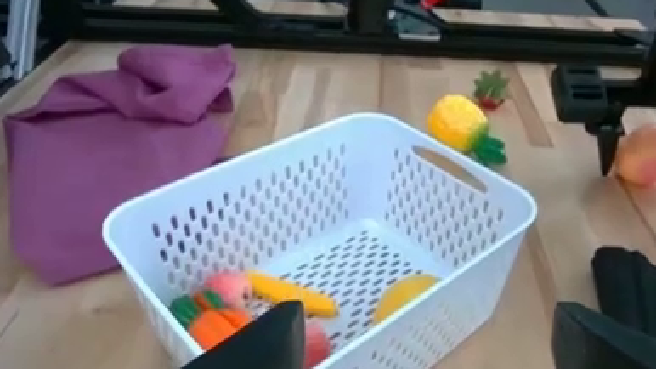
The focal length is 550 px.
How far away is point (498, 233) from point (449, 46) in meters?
0.407

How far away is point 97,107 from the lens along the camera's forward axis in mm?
542

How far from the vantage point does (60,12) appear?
69.0cm

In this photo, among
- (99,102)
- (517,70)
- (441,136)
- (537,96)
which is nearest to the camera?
(441,136)

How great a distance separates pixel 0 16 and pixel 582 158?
2.204 feet

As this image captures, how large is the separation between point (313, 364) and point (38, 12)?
1.878ft

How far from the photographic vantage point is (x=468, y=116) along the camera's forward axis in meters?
0.468

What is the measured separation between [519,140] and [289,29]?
318 mm

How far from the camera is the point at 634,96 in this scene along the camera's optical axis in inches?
15.81

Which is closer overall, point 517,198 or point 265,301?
point 517,198

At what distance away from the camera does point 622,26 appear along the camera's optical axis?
770 mm

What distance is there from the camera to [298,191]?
0.373 meters

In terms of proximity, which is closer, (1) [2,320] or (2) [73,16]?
(1) [2,320]

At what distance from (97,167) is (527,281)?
0.335 meters

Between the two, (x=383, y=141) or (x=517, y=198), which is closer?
(x=517, y=198)

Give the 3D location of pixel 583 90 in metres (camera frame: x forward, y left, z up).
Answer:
(0.412, -0.196, 0.072)

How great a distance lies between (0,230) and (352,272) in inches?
9.85

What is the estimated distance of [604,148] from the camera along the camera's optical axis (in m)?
0.432

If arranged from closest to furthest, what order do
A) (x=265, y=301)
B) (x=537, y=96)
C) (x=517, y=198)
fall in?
(x=517, y=198) < (x=265, y=301) < (x=537, y=96)

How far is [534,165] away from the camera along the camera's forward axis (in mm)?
480

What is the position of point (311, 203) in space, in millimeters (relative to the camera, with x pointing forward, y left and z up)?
(383, 10, -13)

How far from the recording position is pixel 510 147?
0.505 m

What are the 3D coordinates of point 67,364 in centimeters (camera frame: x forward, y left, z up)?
(31.6, 14.3, -10.0)
